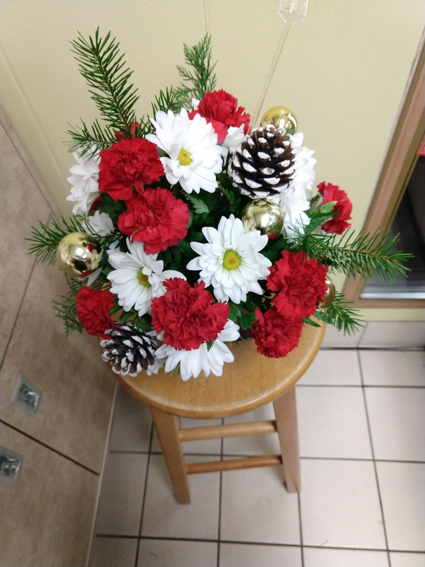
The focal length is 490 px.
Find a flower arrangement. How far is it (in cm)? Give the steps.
Position in the image: (196, 225)
Edges: (72, 129), (352, 330)
Size in the image = sqrt((352 - 72)^2 + (330 - 129)^2) = 345 px
Real size: about 31.3 cm
Depth = focal length * real size / size in the image = 490 * 31.3 / 345 = 44.5 cm
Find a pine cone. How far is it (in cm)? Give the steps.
Position in the image: (263, 163)
Edges: (250, 197), (277, 128)
Size in the image = sqrt((277 - 250)^2 + (197 - 128)^2) = 74 px
Real size: about 6.2 cm
Depth = focal length * real size / size in the image = 490 * 6.2 / 74 = 41.1 cm
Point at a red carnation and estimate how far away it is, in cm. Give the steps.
Position in the image: (187, 314)
Edges: (152, 303), (224, 326)
Size in the image = sqrt((224 - 152)^2 + (326 - 303)^2) = 76 px
Real size: about 6.3 cm
Depth = focal length * real size / size in the image = 490 * 6.3 / 76 = 40.6 cm
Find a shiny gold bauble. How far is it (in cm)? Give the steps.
Position in the image: (79, 254)
Edges: (56, 257), (101, 250)
Size in the image = sqrt((101 - 56)^2 + (257 - 250)^2) = 46 px
Real size: about 4.1 cm
Depth = focal length * real size / size in the image = 490 * 4.1 / 46 = 43.7 cm
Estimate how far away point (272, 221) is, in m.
0.426
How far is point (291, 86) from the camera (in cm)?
60.0
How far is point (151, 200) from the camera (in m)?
0.395
